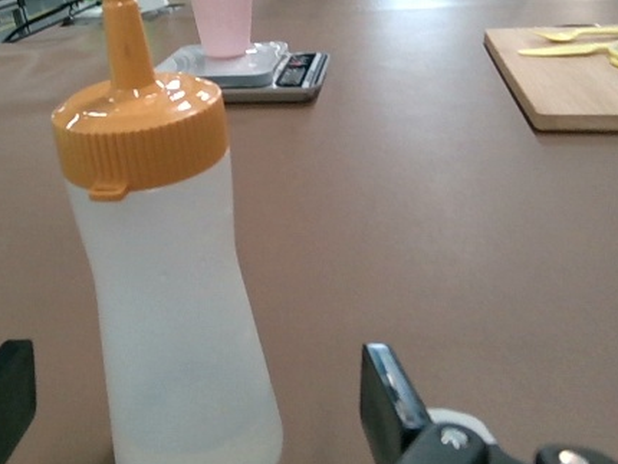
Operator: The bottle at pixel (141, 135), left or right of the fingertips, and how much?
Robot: Left 16 millimeters
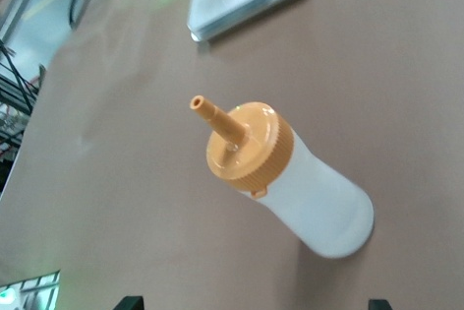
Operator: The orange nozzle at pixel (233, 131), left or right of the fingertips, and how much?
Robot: Left 18 millimeters
